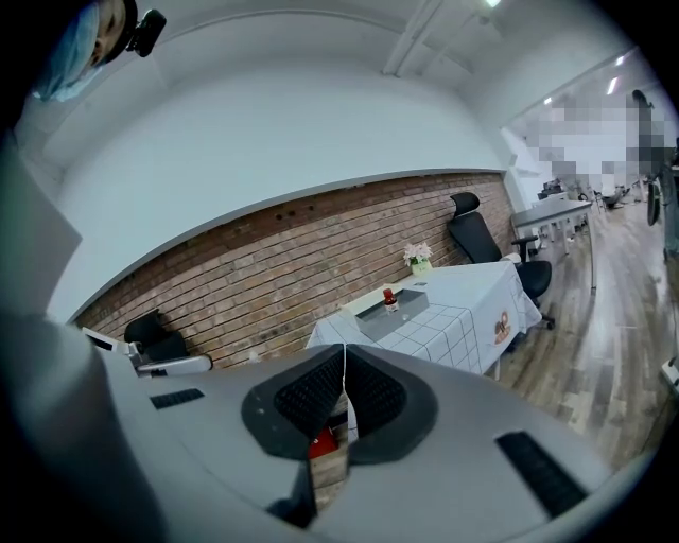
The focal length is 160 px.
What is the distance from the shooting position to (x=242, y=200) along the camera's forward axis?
0.69m

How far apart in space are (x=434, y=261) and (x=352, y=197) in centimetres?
76.5

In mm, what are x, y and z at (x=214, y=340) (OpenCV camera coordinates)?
(-717, 409, 714)

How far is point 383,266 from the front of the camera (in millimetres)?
1006

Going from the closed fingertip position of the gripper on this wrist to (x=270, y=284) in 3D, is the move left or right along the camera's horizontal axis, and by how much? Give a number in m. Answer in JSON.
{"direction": "left", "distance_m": 0.388}

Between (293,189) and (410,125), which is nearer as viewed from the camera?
(293,189)

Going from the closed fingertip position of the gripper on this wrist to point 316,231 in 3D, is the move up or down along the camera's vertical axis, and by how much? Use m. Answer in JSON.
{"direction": "up", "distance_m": 0.267}

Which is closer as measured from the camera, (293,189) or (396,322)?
(396,322)

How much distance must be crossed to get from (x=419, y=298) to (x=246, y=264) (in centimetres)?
84.9

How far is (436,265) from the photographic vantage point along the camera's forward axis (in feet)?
3.70

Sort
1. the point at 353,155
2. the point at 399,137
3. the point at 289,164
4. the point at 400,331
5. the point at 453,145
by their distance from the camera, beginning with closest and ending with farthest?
the point at 400,331 < the point at 289,164 < the point at 353,155 < the point at 399,137 < the point at 453,145

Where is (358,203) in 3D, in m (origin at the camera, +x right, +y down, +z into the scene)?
(0.101, -0.425, 0.997)

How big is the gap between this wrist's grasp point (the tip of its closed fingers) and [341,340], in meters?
0.48

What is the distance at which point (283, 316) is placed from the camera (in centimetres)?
83.0

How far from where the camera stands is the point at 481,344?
394 millimetres

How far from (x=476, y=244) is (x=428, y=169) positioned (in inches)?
28.04

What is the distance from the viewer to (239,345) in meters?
0.75

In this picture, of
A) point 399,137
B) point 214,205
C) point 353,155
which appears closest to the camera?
point 214,205

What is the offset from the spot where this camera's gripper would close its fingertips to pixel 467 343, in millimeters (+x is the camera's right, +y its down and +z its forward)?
(375, 168, 270)

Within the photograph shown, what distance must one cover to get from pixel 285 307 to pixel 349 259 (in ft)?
1.50

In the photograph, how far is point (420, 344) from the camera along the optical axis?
0.36 m

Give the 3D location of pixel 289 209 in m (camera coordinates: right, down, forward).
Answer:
(-0.313, -0.346, 0.882)

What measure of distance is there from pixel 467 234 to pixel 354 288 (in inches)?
40.12

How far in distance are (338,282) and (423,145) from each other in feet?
4.25

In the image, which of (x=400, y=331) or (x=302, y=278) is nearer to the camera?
(x=400, y=331)

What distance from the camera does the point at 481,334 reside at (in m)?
0.40

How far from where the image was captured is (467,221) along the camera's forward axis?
1.14 metres
